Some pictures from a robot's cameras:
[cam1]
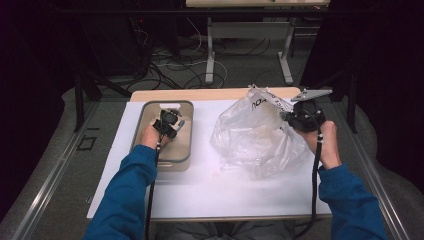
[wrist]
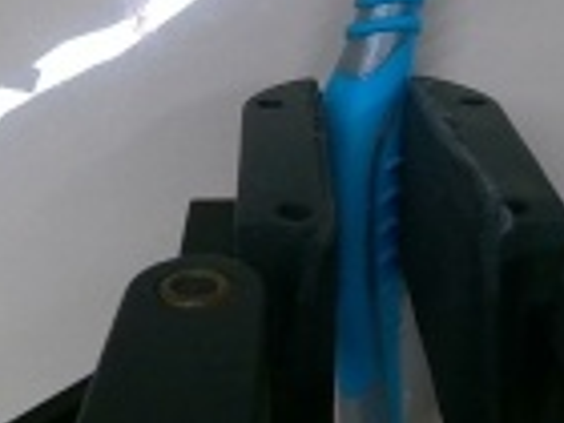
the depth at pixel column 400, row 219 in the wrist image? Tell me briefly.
About 99 mm from the camera.

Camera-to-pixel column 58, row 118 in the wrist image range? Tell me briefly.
Somewhere near 126 mm.

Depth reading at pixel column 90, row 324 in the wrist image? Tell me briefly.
Somewhere near 126 mm.

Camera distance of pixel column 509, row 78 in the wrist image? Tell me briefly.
It's roughly 112 mm from the lens.

